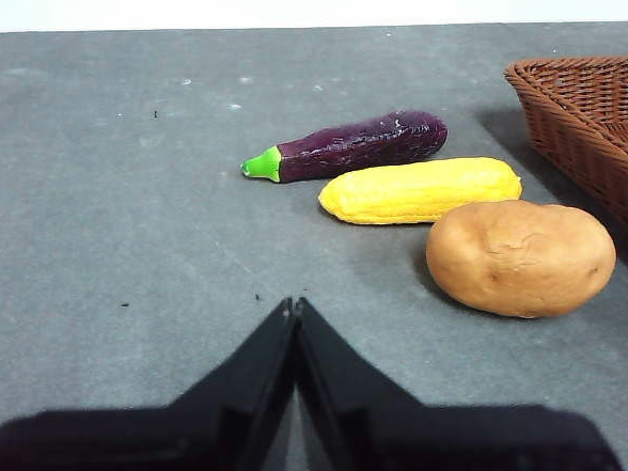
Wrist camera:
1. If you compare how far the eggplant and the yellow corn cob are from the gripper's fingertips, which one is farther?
eggplant
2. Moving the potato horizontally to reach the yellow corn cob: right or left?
left
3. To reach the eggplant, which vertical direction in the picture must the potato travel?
up
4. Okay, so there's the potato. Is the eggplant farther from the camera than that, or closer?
farther
